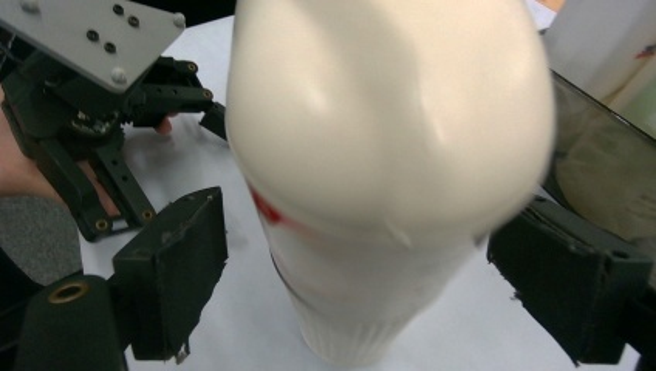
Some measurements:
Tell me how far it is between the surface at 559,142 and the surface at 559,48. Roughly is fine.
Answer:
Approximately 6 cm.
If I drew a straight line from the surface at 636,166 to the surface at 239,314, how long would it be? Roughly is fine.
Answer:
Approximately 24 cm.
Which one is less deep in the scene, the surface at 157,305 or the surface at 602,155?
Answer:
The surface at 157,305.
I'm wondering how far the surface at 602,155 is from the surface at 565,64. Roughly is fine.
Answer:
Approximately 6 cm.
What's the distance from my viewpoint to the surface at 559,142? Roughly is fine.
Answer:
Approximately 21 cm.
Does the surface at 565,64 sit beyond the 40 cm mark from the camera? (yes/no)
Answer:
No.
